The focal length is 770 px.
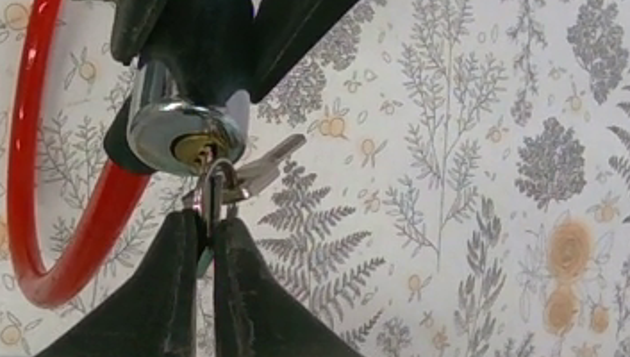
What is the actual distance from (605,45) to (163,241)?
1.602 feet

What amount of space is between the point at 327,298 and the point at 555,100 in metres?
0.208

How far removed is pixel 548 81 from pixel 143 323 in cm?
47.3

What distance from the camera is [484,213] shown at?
0.502 metres

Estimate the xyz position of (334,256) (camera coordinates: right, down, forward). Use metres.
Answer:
(0.009, 0.044, 0.447)

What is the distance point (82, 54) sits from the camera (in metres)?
0.364

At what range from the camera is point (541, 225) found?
527mm

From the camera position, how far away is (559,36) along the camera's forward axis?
52.6 cm

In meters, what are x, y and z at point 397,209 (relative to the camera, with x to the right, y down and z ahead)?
(0.046, 0.018, 0.467)

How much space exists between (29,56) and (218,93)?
8.81 inches

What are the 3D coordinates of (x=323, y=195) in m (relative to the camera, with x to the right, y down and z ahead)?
(0.003, 0.009, 0.440)

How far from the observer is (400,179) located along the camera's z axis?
18.39 inches

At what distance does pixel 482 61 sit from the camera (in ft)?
1.620

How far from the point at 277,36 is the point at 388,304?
32.9 cm

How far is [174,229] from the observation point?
131 millimetres

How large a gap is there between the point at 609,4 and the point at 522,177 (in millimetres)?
139

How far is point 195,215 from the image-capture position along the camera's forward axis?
142mm

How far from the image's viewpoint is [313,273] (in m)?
0.440
